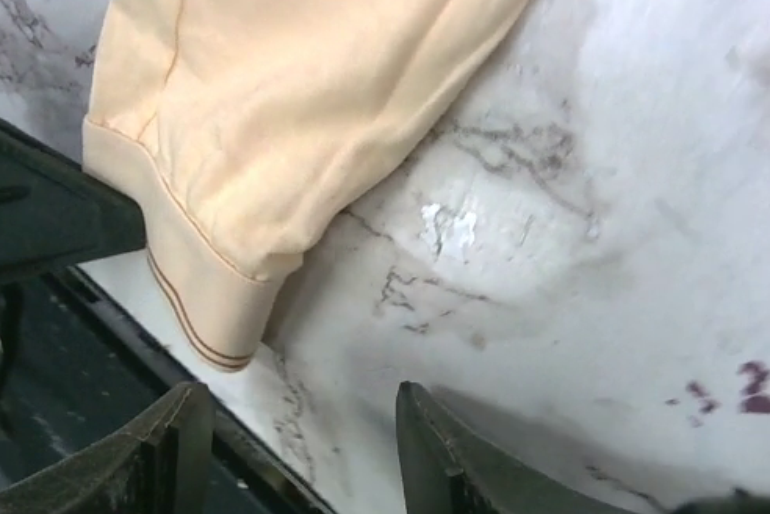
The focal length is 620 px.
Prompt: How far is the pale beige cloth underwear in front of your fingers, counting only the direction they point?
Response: 2.0 inches ahead.

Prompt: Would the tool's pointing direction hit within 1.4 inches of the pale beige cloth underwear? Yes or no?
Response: no

